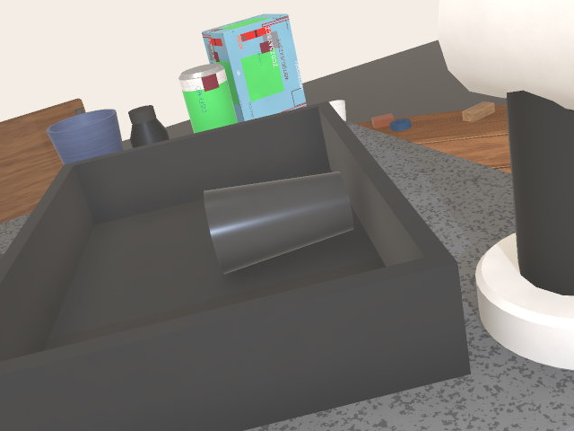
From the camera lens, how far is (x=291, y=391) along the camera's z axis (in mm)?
364

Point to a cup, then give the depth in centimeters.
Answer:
(275, 217), 51.0 centimeters

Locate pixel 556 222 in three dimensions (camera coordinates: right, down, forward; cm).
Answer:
(14.6, 0.4, 34.8)

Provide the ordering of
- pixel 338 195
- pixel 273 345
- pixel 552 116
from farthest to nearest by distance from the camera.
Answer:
pixel 338 195 → pixel 273 345 → pixel 552 116

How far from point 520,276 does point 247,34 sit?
0.455 meters

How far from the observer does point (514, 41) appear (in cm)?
30.9

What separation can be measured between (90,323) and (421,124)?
1765mm

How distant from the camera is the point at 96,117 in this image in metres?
0.776

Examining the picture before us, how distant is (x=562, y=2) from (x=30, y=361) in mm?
316

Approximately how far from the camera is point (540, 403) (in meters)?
0.342

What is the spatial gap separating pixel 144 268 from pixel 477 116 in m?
1.667

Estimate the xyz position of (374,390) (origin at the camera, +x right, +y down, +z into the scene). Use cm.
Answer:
(5.0, 10.1, 37.0)

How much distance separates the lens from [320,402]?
36.9 cm

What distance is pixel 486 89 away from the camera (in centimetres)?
36.2

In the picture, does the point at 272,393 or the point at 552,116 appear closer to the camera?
the point at 552,116

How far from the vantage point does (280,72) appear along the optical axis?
761 mm

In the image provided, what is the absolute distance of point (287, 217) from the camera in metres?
0.511
